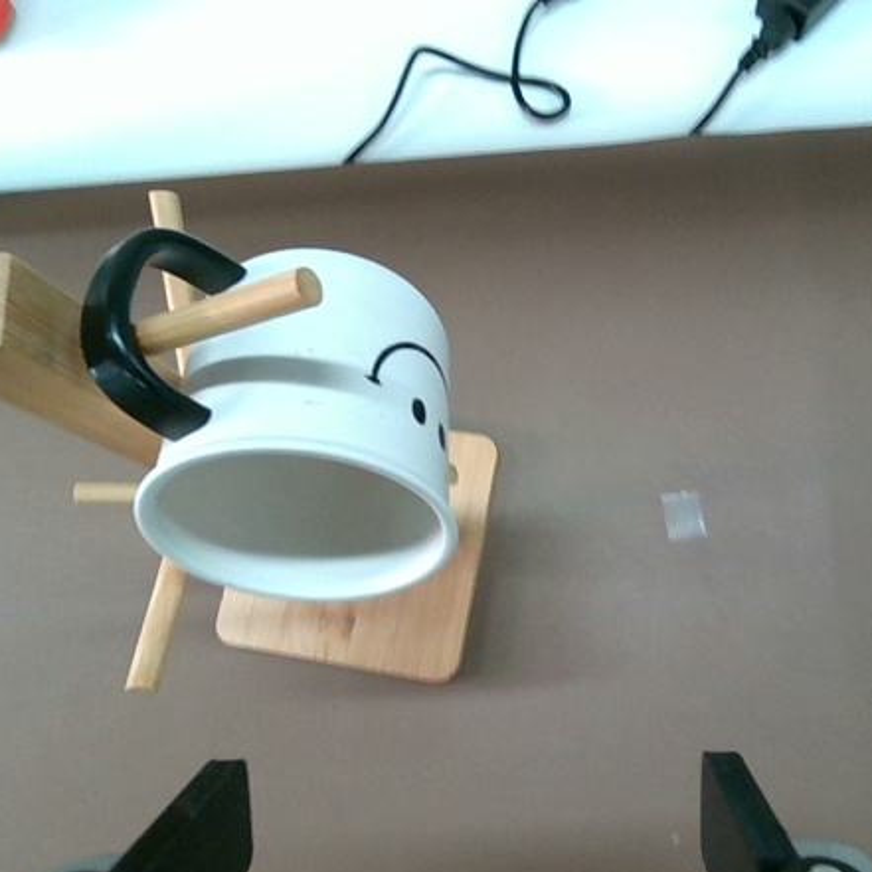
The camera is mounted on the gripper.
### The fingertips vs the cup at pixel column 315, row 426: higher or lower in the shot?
Lower

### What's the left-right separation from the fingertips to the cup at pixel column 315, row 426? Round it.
Left: 5 centimeters

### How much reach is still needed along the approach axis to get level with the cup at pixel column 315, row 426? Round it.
5 centimeters

